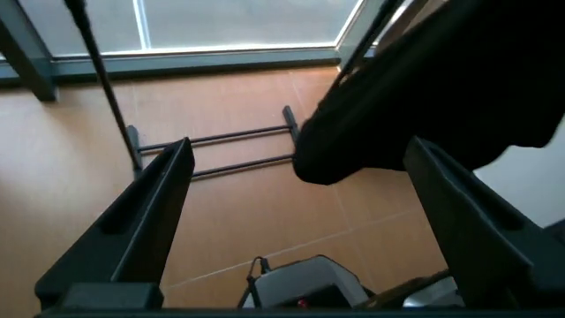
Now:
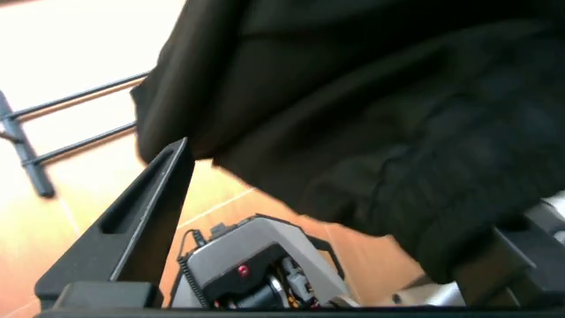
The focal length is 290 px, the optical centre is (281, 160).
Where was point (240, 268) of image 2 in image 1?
[299, 301]
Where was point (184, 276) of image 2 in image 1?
[250, 293]
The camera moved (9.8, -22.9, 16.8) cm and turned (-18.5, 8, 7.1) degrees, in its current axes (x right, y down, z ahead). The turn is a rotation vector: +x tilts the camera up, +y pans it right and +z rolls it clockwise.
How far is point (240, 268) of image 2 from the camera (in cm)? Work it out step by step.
In image 1: (299, 301)
Lens distortion: small
Without the rotation = (299, 301) rotated by (18.5, -8, -7.1) degrees = (269, 197)
Disparity in y = 197 − 268 = -71 px
Pixels from centre = 197 − 160 = 37 px
Depth = (focal length × move down − pixels from centre × move ahead) / disparity = (290 × (-22.9) − 37 × 16.8) / (-71) = (-6641 − 621.6) / (-71) = -7262.6 / (-71) = 102.3 cm
